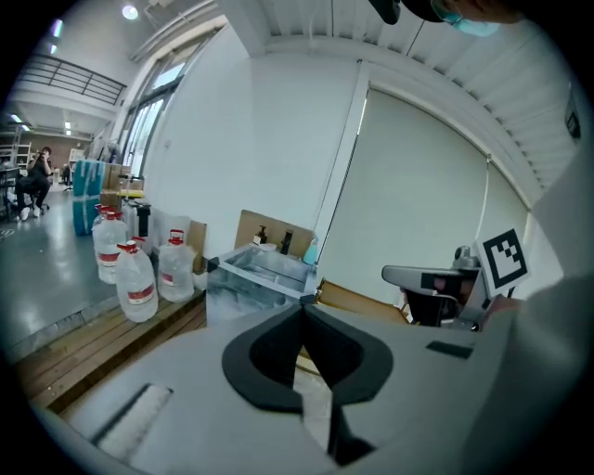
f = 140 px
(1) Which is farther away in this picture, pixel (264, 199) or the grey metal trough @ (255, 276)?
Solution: pixel (264, 199)
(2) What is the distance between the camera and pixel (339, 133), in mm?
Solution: approximately 894 mm
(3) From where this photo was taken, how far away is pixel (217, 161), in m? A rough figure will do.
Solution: approximately 1.06 m
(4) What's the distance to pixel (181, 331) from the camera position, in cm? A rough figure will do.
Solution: approximately 73 cm
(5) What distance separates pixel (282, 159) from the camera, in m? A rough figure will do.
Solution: approximately 0.98 m
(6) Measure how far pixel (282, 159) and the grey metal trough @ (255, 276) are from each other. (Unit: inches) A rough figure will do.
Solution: approximately 34 in
